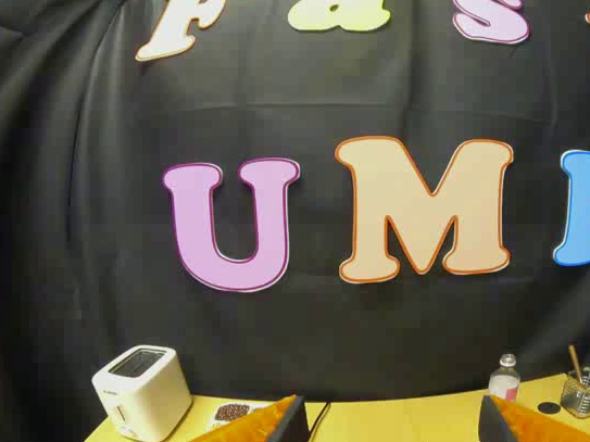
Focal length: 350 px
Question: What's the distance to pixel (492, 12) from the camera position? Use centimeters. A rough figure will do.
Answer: 58cm

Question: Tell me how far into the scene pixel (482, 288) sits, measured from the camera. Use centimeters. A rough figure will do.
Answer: 60cm

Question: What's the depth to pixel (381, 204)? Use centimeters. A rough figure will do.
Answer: 61cm

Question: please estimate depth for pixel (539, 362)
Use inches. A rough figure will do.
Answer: 23in

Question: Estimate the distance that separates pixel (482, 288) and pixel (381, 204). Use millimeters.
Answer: 279mm

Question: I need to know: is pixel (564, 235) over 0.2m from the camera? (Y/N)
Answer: Y

